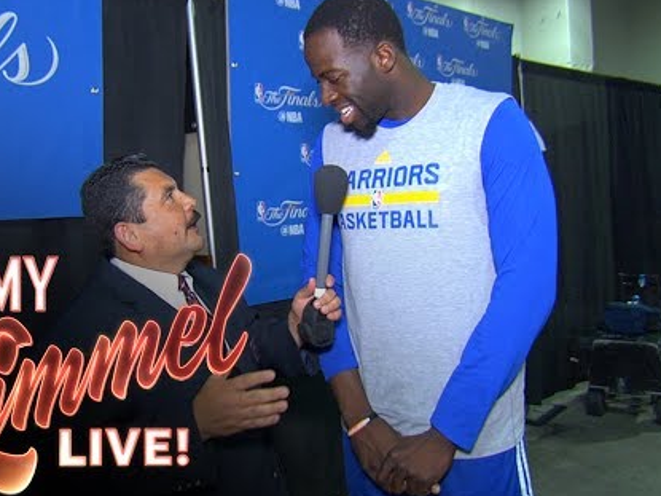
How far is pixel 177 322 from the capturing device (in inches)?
57.8

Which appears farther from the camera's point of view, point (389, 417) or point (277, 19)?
point (277, 19)

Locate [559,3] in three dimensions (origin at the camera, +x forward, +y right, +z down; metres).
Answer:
(9.03, 3.45, -3.67)

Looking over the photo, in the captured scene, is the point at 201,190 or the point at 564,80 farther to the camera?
the point at 564,80

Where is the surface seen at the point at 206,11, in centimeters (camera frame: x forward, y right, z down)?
(250, -52, -99)

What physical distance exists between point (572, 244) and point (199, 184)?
344cm

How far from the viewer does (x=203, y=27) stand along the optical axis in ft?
8.16

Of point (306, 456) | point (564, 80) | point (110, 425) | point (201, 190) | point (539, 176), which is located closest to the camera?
point (539, 176)

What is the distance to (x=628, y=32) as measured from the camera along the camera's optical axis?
12.7 metres

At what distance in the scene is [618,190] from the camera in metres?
5.39

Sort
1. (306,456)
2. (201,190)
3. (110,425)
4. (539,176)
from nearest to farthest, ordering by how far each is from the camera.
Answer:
(539,176) → (110,425) → (201,190) → (306,456)

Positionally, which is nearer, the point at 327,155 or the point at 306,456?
the point at 327,155

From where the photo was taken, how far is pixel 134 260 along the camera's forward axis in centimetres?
158

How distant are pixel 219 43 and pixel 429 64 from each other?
120 centimetres

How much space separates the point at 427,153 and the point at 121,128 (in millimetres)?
1425

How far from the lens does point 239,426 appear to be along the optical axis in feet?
4.78

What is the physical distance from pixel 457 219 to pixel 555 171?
3.76 meters

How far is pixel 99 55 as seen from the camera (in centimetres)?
209

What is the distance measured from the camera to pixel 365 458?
53.8 inches

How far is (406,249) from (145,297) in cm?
66

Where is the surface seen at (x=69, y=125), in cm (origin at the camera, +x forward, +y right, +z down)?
(201, -87, -41)

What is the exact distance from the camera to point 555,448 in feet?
12.5

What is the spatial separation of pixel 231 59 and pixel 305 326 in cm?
146
